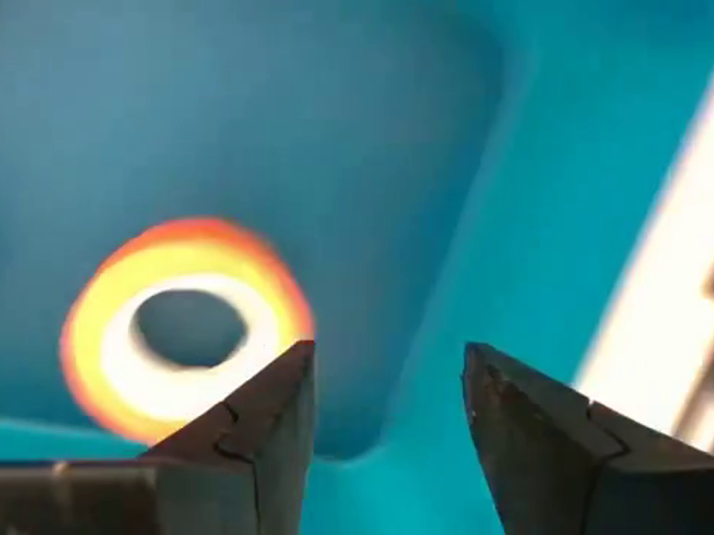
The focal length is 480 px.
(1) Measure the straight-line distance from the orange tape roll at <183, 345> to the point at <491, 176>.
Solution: around 11.5 cm
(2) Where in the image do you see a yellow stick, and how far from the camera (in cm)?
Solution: no yellow stick visible
